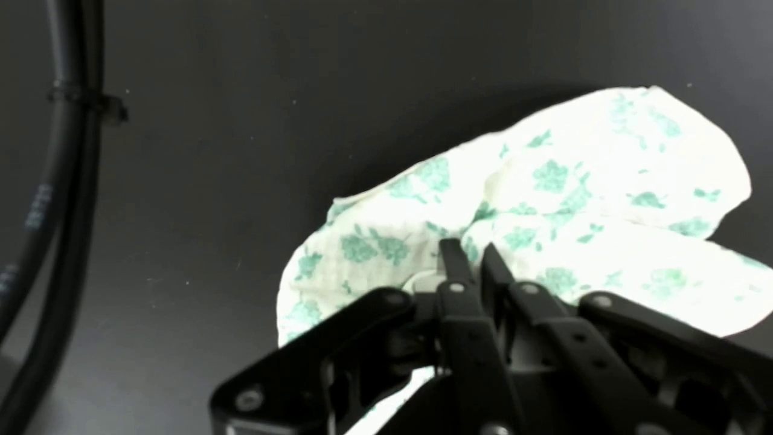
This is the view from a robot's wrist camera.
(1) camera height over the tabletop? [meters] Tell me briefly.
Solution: The camera is at 0.166 metres.
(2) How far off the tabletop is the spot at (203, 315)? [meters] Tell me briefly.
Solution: Its height is 0.000 metres.
